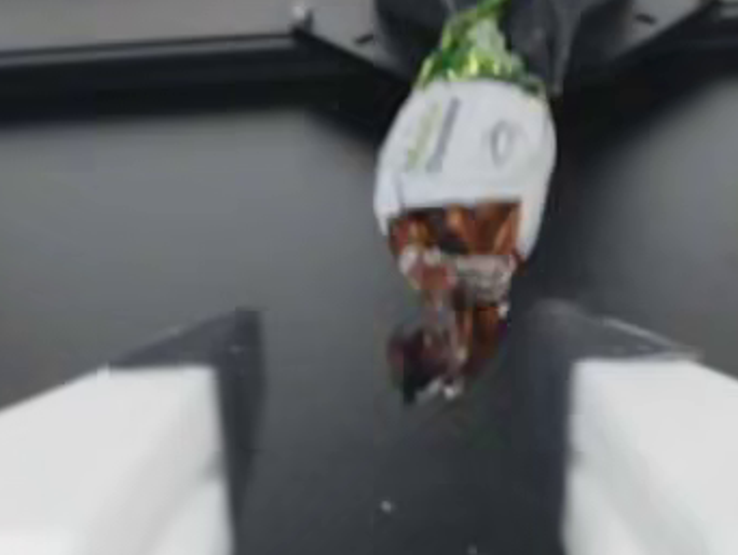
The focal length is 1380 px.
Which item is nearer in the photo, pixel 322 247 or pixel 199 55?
pixel 322 247

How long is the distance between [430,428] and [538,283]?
0.268 feet

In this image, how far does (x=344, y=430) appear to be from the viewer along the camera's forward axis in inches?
18.08

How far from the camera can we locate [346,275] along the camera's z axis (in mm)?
524

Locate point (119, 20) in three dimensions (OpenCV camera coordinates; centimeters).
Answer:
(-12.8, -13.3, 71.5)

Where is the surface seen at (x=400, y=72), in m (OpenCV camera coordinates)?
(0.014, -0.089, 0.594)

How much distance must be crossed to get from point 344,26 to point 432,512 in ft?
0.911

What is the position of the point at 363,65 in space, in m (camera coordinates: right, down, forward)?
(-0.002, -0.094, 0.612)

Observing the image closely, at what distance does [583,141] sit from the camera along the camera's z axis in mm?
575

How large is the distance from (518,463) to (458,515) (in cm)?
2.8

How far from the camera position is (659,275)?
19.71 inches

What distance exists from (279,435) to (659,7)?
0.908 ft

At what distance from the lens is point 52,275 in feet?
1.798

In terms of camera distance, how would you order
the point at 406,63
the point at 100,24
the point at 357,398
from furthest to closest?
the point at 100,24 > the point at 406,63 > the point at 357,398

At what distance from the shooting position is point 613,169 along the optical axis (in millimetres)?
557

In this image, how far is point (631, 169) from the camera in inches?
21.88

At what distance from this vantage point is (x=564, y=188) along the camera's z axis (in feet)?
1.805

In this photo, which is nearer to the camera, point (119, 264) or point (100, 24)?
point (119, 264)

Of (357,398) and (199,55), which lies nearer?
(357,398)

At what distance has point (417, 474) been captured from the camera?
1.440ft

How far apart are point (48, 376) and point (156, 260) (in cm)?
7.1

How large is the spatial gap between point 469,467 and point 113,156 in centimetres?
25.3

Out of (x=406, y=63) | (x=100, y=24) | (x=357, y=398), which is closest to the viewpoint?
(x=357, y=398)
